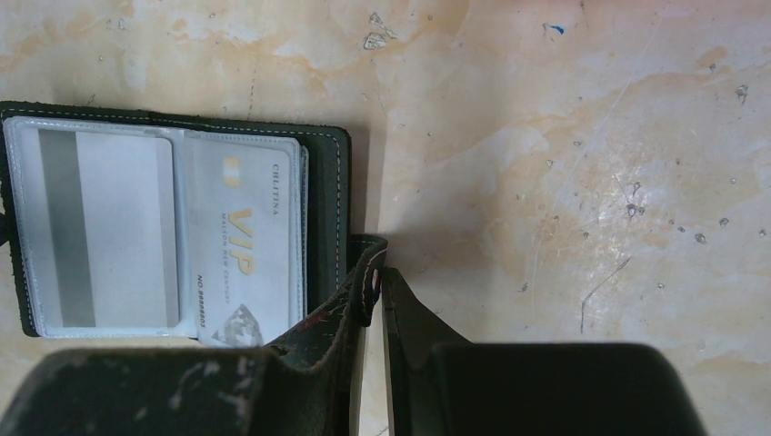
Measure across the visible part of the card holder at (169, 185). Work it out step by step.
Physical size: about 9.6 cm
Edge pixels: (164, 334), (176, 116)
Size in pixels = sqrt((176 - 164)^2 + (334 - 116)^2) = 218 px
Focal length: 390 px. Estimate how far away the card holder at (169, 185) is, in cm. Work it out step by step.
Distance from the camera = focal length * physical size / size in pixels = 390 * 9.6 / 218 = 17.2 cm
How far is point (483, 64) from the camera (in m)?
0.13
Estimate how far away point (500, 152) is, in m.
0.13
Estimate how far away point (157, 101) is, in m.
0.17
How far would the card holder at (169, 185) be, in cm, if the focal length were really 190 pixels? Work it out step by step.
Distance from the camera = focal length * physical size / size in pixels = 190 * 9.6 / 218 = 8.4 cm
